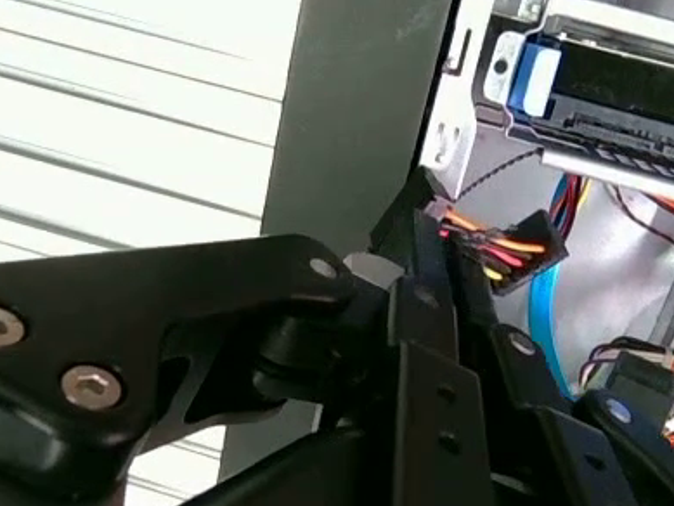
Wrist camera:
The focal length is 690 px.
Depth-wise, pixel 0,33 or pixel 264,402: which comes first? Should be pixel 264,402.
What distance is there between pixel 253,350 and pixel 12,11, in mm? 341 mm or so.
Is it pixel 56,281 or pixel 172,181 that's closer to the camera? The closer one is pixel 56,281.
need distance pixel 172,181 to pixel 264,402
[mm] 292 mm or so.
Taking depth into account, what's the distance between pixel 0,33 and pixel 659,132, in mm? It's about 342 mm.
